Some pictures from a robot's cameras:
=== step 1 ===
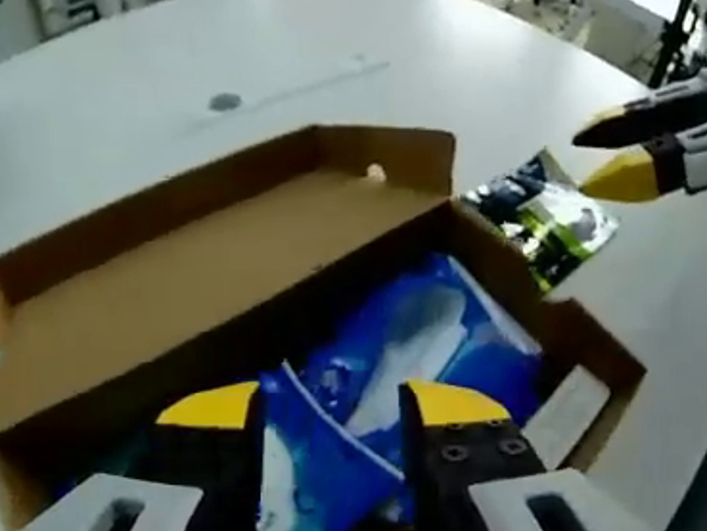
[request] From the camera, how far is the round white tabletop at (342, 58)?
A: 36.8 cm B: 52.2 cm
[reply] B
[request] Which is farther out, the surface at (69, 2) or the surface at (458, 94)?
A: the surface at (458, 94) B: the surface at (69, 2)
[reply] B
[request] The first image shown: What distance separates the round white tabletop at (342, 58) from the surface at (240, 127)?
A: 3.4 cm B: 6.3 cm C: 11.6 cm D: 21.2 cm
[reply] D
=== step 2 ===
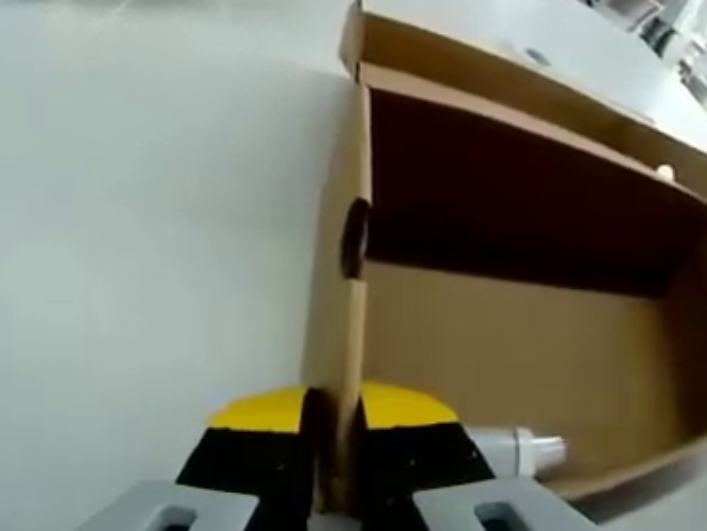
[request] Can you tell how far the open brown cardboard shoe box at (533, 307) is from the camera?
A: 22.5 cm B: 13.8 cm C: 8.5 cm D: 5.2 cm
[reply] A
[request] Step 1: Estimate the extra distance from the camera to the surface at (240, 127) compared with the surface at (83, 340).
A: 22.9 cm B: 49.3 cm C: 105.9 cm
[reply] A
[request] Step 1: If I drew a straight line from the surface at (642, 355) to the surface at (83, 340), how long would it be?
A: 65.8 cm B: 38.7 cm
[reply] B
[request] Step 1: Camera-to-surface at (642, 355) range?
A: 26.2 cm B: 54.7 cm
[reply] A
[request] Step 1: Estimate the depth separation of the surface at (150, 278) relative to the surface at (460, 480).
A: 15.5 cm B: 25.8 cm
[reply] A
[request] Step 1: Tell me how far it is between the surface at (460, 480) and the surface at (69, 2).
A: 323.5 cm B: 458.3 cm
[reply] A
